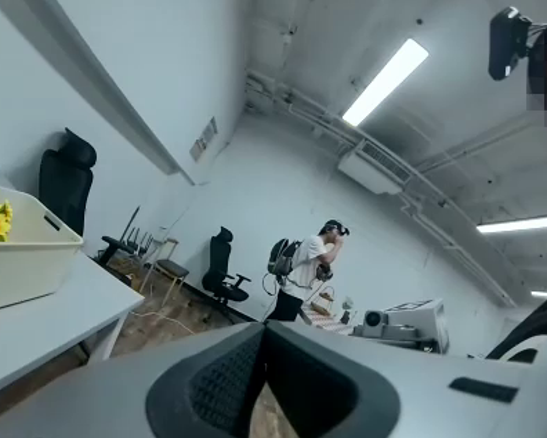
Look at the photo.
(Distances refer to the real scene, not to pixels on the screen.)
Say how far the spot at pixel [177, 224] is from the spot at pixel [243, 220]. 1.1 metres.
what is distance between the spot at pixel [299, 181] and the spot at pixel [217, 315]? 2.5 metres.
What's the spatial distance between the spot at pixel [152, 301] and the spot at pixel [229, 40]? 2.9 metres.
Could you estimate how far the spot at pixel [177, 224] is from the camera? 3.1 metres.
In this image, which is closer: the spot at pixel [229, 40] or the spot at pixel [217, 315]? The spot at pixel [229, 40].
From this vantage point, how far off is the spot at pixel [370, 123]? 2.8 metres.
